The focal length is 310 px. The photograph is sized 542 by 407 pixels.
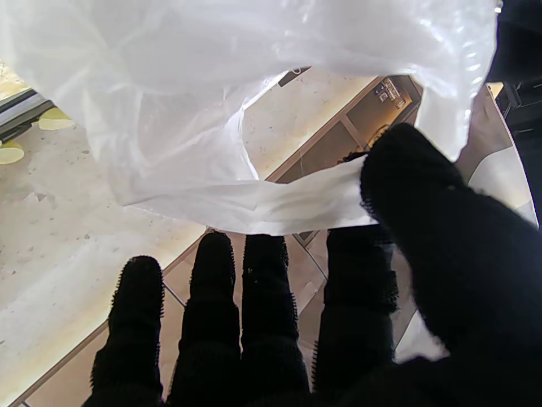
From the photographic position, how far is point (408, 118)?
952mm

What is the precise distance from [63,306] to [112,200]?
164 millimetres

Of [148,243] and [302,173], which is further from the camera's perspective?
[302,173]

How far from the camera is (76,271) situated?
1.498 ft

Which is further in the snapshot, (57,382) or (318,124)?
(318,124)

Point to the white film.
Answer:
(294, 207)

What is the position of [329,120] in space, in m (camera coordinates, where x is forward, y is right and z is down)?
(0.755, 0.146, -0.205)

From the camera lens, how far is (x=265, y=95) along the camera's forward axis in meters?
0.66

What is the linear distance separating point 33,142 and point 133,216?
17.8cm

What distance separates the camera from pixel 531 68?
311 mm

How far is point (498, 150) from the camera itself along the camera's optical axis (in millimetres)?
1141

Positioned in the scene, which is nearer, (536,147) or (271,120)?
(271,120)

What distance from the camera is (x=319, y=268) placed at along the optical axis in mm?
620

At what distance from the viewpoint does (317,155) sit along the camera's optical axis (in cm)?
70.0

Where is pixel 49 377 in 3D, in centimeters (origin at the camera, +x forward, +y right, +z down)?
(43.0, -30.4, 24.0)

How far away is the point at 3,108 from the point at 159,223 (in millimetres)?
263

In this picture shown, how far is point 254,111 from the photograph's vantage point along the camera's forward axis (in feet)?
2.08

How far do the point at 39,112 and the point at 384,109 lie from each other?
82.1cm
